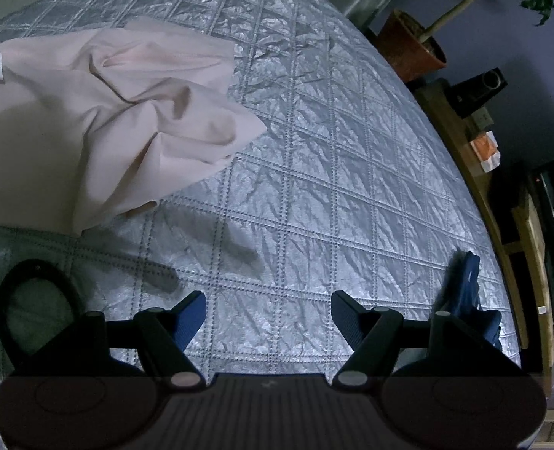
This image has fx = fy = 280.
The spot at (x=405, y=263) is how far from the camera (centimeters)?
28.2 centimeters or so.

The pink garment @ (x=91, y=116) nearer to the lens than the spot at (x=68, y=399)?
no

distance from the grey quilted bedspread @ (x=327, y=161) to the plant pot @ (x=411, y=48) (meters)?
Somewhere around 0.695 meters.

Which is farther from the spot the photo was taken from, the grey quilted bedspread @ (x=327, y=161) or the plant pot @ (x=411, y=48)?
The farther one is the plant pot.

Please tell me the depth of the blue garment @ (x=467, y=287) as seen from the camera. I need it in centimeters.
32.0 centimeters from the camera.

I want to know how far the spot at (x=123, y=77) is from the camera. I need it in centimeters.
It's roughly 17.1 centimeters from the lens.

